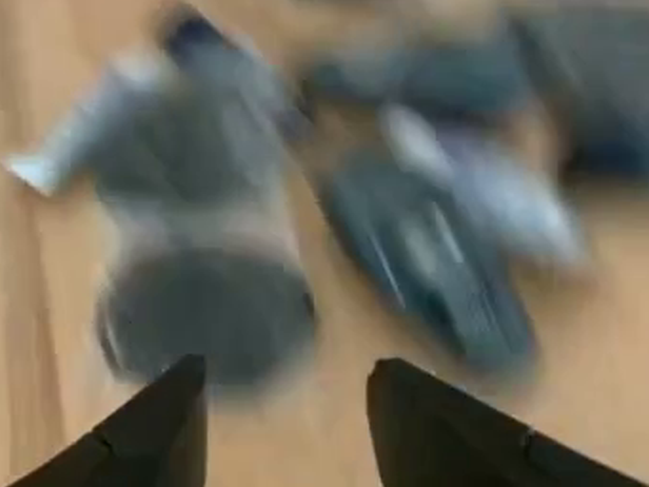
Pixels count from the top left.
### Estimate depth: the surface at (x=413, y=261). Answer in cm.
Close to 23.8cm.

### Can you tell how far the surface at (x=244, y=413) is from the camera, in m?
About 0.245m.

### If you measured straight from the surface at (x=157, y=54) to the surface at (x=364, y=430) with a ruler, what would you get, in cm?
Around 24.9cm.

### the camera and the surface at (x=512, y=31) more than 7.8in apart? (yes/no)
yes

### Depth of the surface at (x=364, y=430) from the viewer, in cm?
It's about 24.2cm away.

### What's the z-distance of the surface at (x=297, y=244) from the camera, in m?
Depth: 0.288m.

